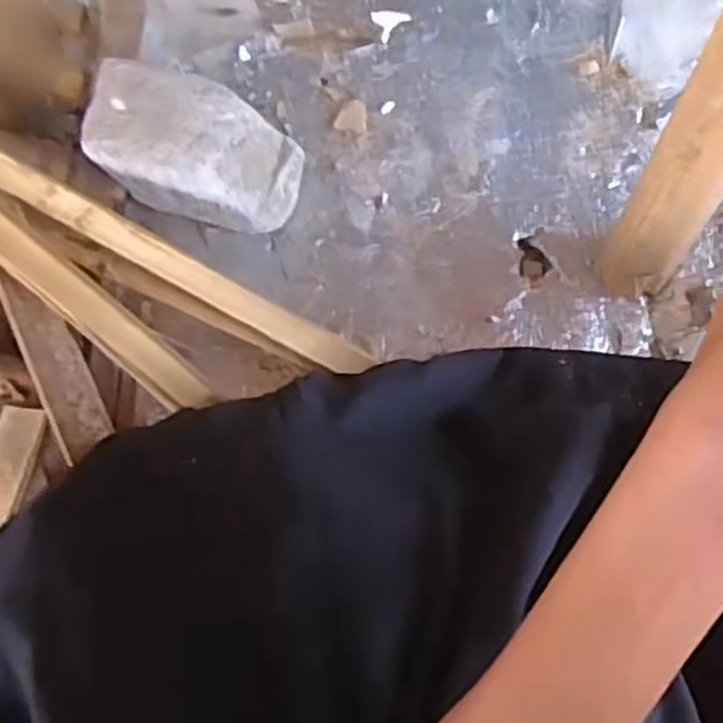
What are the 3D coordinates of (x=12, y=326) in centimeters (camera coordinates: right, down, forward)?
(-24.0, -2.6, 61.3)

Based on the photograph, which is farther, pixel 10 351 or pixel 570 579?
pixel 10 351

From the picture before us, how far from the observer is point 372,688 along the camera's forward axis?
1.294ft

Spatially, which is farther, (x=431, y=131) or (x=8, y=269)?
(x=431, y=131)

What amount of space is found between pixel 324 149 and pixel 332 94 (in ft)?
0.202

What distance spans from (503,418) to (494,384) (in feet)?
0.127

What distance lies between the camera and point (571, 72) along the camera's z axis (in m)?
0.714

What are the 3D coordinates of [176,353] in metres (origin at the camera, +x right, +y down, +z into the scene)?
(-0.132, -0.007, 0.622)

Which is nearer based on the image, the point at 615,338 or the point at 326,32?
the point at 615,338

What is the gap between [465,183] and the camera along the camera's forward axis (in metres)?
0.690

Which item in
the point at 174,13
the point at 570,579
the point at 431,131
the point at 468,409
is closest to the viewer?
the point at 570,579

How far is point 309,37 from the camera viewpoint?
764mm

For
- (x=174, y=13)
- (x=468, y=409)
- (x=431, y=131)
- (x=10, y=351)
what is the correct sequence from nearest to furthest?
(x=468, y=409)
(x=10, y=351)
(x=431, y=131)
(x=174, y=13)

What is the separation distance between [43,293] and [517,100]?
1.396 feet

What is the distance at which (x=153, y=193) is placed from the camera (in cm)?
68.1

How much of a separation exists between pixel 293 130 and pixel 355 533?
42.1cm

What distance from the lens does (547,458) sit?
53.0 centimetres

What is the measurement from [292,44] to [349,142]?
12.5 cm

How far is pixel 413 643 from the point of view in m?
0.411

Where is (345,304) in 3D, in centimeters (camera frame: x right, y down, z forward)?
(-1.0, -4.8, 66.8)

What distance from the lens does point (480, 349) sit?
628mm

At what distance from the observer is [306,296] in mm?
671

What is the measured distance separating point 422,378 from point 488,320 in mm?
93
